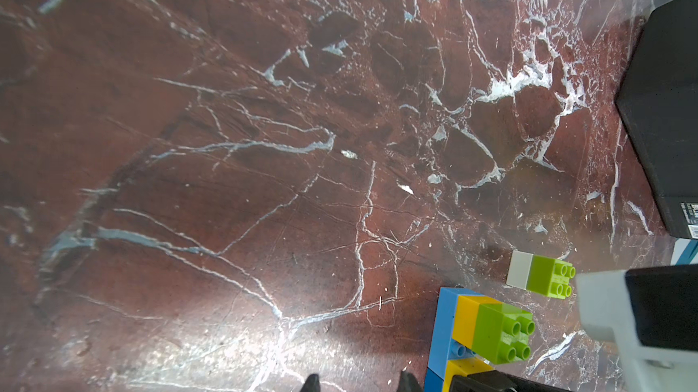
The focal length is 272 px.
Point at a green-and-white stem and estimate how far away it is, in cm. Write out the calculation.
Location: (537, 272)
Endpoints: (537, 293), (544, 256)
Apparent span = sqrt((544 - 537)^2 + (293 - 256)^2) = 38 px
Actual span: about 3.1 cm
Depth = focal length * actual span / apparent span = 272 * 3.1 / 38 = 22.2 cm
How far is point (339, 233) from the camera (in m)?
0.174
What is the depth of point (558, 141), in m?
0.283
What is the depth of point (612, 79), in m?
0.324
